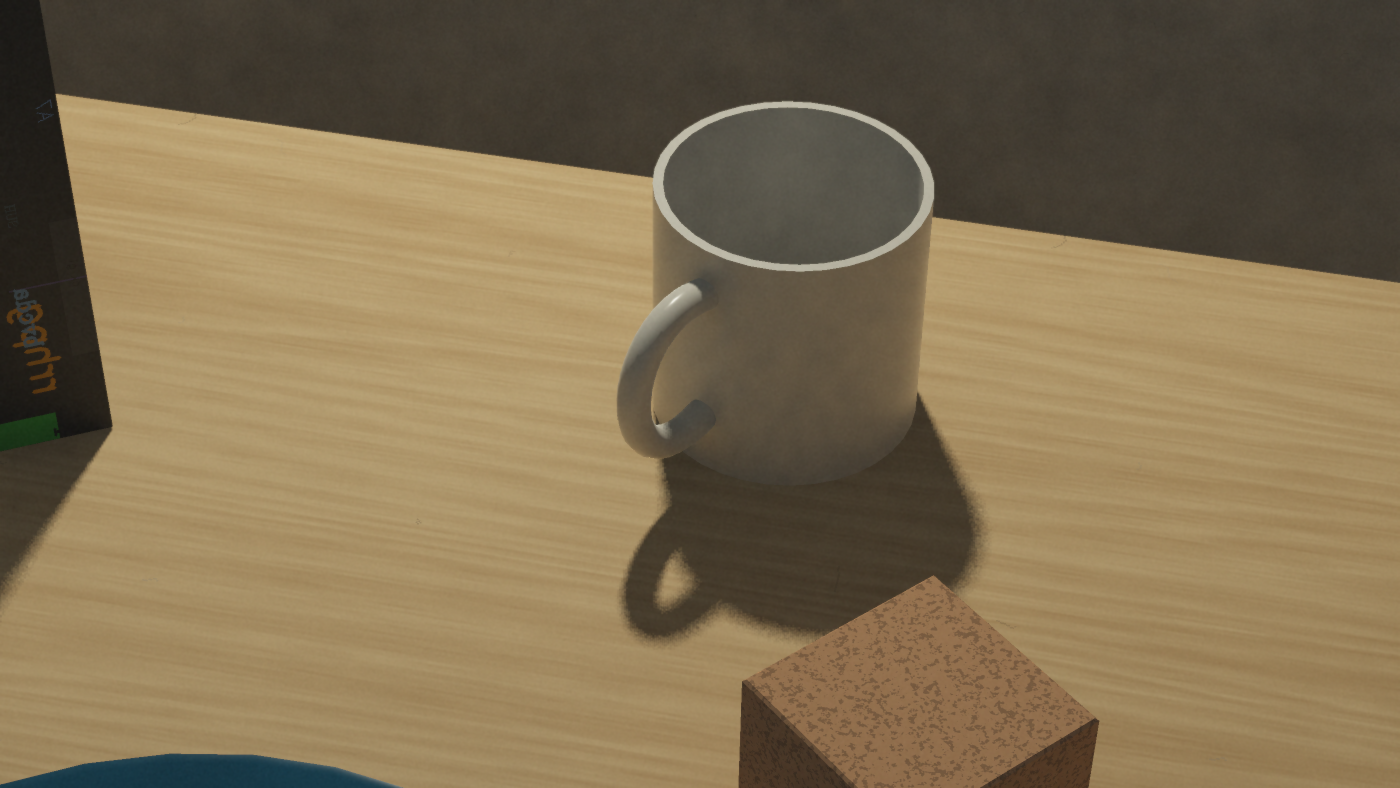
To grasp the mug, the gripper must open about 8 centimeters.
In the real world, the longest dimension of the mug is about 12 centimeters.
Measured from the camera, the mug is 78 centimeters away.
